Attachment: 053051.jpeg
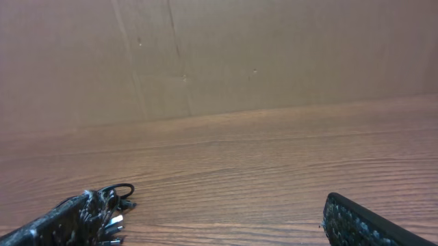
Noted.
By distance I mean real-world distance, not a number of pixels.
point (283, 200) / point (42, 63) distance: 73.8 centimeters
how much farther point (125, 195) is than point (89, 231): 29.4 centimeters
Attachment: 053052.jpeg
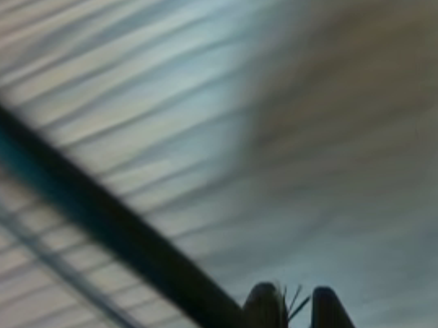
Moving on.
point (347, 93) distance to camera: 15.2 centimeters
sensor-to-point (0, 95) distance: 17.1 centimeters
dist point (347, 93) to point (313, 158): 2.3 centimeters
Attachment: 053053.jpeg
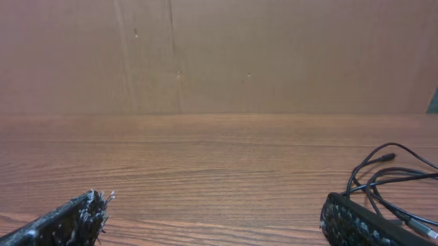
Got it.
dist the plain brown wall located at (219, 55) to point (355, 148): 37.7 centimeters
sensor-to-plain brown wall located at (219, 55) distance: 57.1 centimeters
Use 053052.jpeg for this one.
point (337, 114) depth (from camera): 15.4 centimeters
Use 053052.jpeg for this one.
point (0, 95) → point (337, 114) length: 10.2 centimeters
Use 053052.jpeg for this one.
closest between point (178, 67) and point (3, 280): point (178, 67)
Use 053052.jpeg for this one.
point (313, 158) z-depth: 16.0 centimeters
